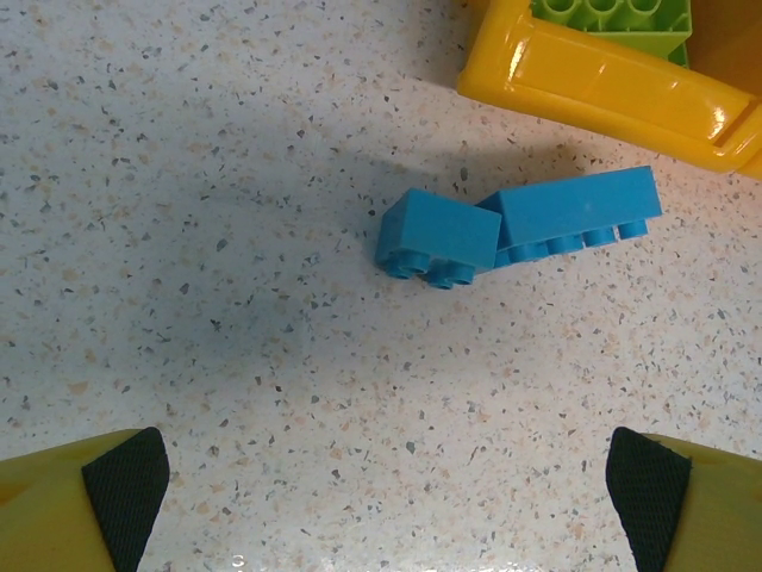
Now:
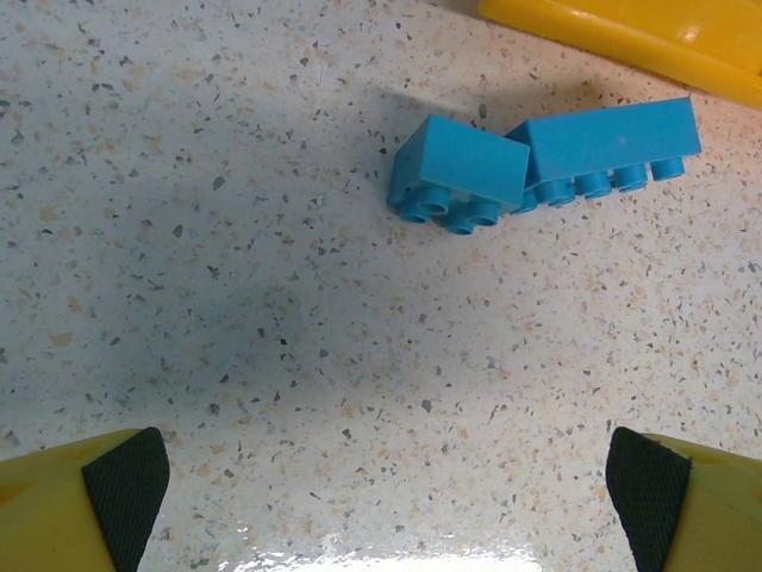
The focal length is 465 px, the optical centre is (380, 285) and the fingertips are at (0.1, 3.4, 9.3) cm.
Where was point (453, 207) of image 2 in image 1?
[433, 267]
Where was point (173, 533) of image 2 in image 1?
[174, 567]
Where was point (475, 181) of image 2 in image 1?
[451, 248]
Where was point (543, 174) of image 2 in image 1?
[514, 239]
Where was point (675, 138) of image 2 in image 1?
[637, 203]
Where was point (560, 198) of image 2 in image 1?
[531, 259]
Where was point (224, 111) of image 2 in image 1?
[228, 179]
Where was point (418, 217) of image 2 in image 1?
[402, 275]
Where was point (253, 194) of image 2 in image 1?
[252, 254]
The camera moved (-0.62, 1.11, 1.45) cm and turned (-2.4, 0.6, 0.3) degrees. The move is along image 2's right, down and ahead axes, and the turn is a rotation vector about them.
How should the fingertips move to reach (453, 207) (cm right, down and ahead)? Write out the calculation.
Match in image 1: (433, 267)
Lens distortion: small
With the camera's turn undone = (433, 267) rotated by (2.4, -0.6, -0.3) degrees = (428, 247)
Shift in y = 247 − 207 = 40 px
Pixels from centre = 247 − 285 = -38 px
Depth = (focal length × move down − pixels from centre × move ahead) / shift = (465 × 1.11 − (-38) × 1.45) / 40 = (516.15 − (-55.1)) / 40 = 571.25 / 40 = 14.3 cm
Right of the camera = (x − centre x) × depth / focal length = (453 − 380) × 14.3 / 465 = 2.2 cm
Down from the camera = (y − centre y) × depth / focal length = (207 − 285) × 14.3 / 465 = -2.4 cm
Offset = (right, down, depth) − fingertips = (2.2, -2.4, 14.3) − (0.1, 3.4, 9.3) = (2.1, -5.8, 5.0) cm
If I closed now, would that point be between the fingertips? no
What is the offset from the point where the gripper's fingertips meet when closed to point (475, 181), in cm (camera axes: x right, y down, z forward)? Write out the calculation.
Match in image 1: (451, 248)
Lens distortion: small
With the camera's turn undone = (451, 248) rotated by (2.4, -0.6, -0.3) degrees = (446, 228)
Shift in y = 228 − 181 = 47 px
Pixels from centre = 228 − 285 = -57 px
Depth = (focal length × move down − pixels from centre × move ahead) / shift = (465 × 1.11 − (-57) × 1.45) / 47 = (516.15 − (-82.65)) / 47 = 598.8 / 47 = 12.7 cm
Right of the camera = (x − centre x) × depth / focal length = (475 − 380) × 12.7 / 465 = 2.6 cm
Down from the camera = (y − centre y) × depth / focal length = (181 − 285) × 12.7 / 465 = -2.8 cm
Offset = (right, down, depth) − fingertips = (2.6, -2.8, 12.7) − (0.1, 3.4, 9.3) = (2.5, -6.2, 3.4) cm
If I closed now, would that point be between the fingertips? no
